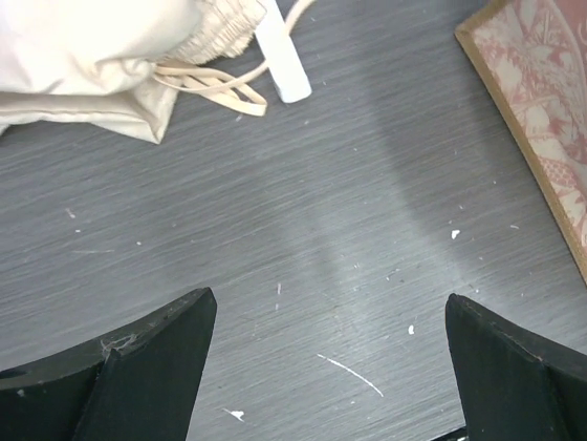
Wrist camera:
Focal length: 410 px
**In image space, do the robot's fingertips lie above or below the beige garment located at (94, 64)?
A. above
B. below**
B

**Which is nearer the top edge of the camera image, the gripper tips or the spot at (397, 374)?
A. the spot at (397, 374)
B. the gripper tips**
B

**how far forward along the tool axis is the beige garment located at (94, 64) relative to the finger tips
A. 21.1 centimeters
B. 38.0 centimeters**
A

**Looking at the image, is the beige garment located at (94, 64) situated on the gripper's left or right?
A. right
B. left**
B

